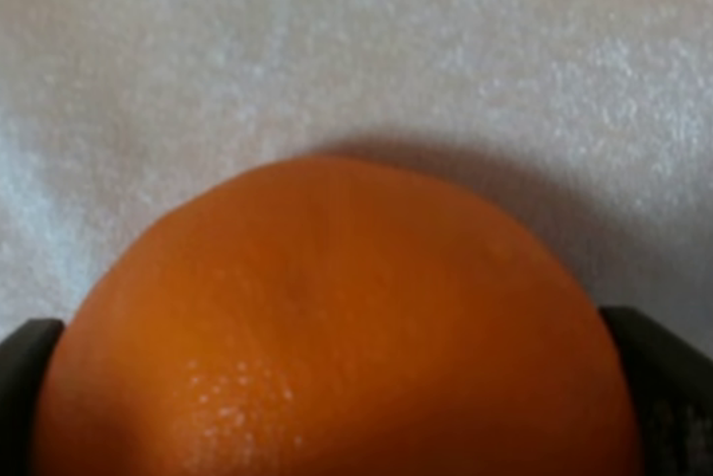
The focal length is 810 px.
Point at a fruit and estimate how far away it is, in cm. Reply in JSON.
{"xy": [329, 311], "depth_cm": 7.9}
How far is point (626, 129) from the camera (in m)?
0.108
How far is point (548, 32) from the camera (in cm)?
10.3
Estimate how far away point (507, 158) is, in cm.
11.2
